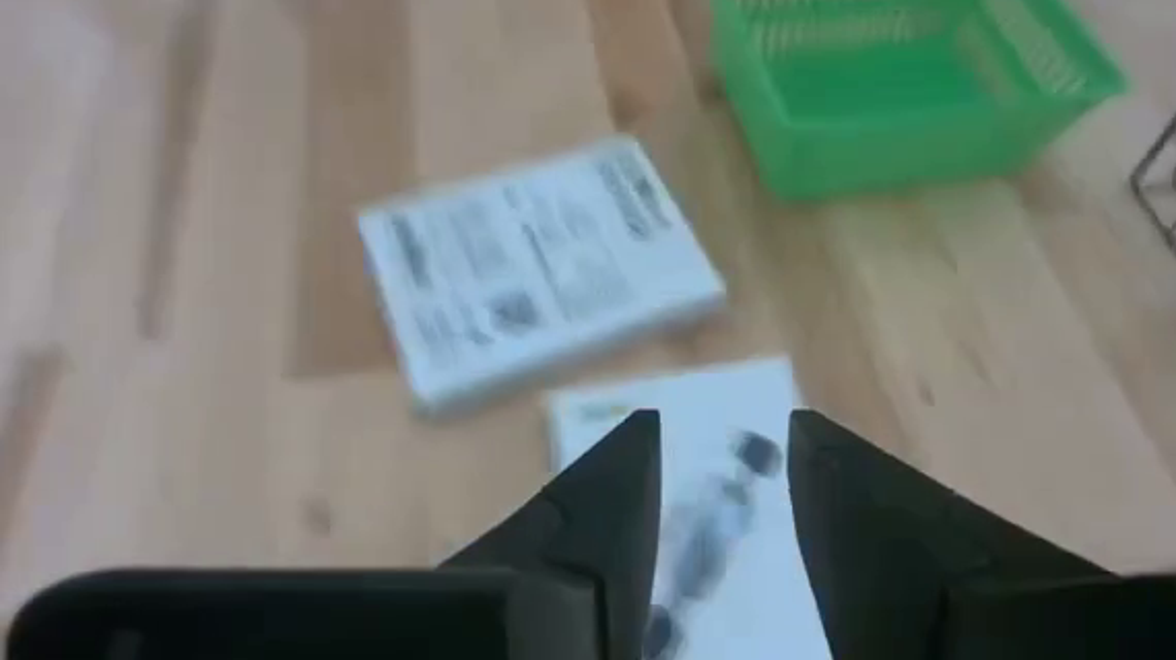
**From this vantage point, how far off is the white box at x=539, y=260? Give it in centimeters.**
25.1

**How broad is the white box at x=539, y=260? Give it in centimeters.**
11.7

